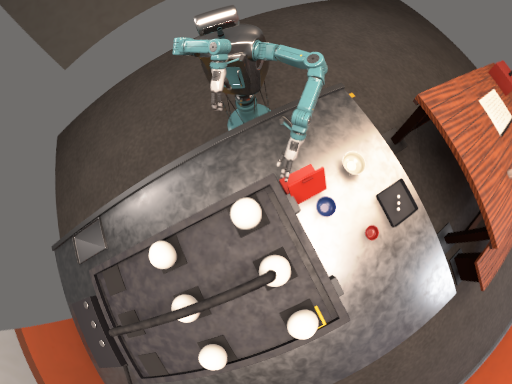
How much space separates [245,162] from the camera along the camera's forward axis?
111.1cm

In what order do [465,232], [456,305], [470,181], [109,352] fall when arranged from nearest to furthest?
1. [109,352]
2. [470,181]
3. [465,232]
4. [456,305]

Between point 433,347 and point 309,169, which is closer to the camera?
point 309,169

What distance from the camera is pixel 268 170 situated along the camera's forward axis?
1.085 metres

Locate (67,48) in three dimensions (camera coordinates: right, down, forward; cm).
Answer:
(-503.9, -383.6, 301.2)

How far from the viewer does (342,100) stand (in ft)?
3.759

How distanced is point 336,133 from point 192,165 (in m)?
0.833

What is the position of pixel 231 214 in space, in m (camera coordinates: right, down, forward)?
(-0.087, 0.080, 0.744)

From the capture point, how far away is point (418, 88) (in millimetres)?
2070

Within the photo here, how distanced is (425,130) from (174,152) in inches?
118.68

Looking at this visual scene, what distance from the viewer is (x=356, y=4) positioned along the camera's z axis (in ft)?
8.827

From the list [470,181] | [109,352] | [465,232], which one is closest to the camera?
[109,352]

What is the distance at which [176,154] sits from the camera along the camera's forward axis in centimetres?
217.3

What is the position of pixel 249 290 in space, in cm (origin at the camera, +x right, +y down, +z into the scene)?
(-2.0, 29.9, 59.1)

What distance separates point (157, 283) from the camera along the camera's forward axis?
0.799m

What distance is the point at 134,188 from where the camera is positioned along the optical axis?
3.705 ft

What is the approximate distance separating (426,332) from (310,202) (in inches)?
85.85

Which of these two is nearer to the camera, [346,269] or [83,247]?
[346,269]

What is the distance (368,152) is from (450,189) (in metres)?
1.781

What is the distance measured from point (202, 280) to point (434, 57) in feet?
15.018

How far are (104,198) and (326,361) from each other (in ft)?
9.085

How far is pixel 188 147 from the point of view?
7.137 ft

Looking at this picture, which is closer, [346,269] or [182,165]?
[346,269]
